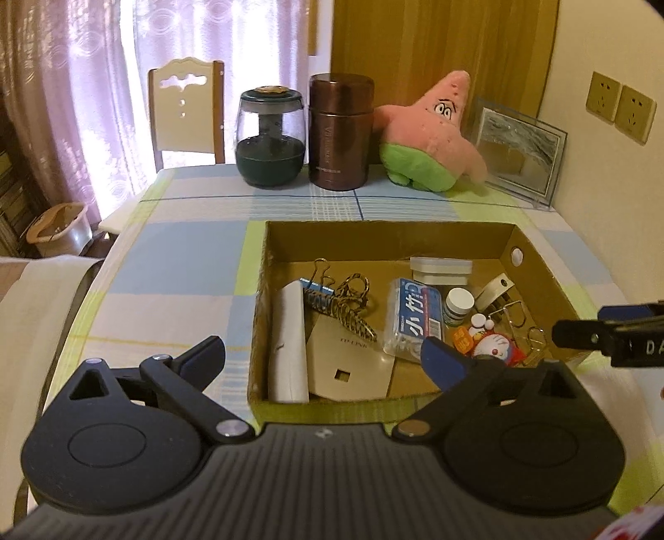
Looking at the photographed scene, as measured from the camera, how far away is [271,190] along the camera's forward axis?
526mm

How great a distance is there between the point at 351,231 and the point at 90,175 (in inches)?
67.86

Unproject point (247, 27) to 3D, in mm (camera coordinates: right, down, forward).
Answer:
(-332, -1033, 1031)

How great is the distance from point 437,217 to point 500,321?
223mm

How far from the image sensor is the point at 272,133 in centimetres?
48.0

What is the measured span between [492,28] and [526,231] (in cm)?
42.3

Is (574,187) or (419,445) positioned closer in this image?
(419,445)

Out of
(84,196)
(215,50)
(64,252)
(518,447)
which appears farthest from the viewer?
(84,196)

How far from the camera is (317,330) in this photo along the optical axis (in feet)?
1.017

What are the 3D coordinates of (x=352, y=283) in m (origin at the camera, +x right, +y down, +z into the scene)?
(0.034, 0.023, 0.370)

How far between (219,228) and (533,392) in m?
0.438

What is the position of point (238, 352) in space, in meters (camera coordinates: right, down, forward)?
(-0.086, 0.088, 0.294)

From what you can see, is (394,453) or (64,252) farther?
(64,252)

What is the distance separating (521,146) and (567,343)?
0.533m

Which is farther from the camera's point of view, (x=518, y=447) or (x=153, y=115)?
(x=153, y=115)

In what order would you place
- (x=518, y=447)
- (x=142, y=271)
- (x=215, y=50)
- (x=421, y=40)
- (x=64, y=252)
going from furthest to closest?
(x=64, y=252) → (x=215, y=50) → (x=421, y=40) → (x=142, y=271) → (x=518, y=447)

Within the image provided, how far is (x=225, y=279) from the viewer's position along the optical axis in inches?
14.43

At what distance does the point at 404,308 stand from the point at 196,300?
9.04 inches

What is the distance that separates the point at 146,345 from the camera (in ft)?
0.935

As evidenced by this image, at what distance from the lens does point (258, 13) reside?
3.256ft

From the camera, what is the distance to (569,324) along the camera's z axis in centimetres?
16.1

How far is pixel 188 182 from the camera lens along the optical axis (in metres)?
0.535

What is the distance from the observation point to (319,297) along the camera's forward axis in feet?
1.065
